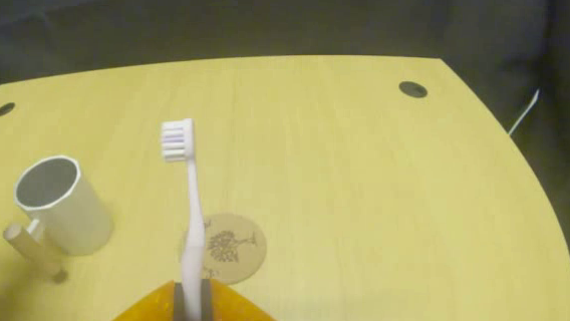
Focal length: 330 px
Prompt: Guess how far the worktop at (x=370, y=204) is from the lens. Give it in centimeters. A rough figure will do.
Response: 38 cm from the camera.

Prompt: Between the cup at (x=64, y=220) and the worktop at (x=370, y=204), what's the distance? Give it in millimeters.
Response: About 340 mm.

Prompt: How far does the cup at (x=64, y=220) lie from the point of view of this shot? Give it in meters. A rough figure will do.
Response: I'd estimate 0.25 m.

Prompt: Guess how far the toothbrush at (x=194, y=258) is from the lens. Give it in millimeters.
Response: Roughly 144 mm from the viewpoint.

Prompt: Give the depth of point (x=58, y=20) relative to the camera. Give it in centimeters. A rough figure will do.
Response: I'd say 56 cm.

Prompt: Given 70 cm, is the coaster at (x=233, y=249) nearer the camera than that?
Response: Yes

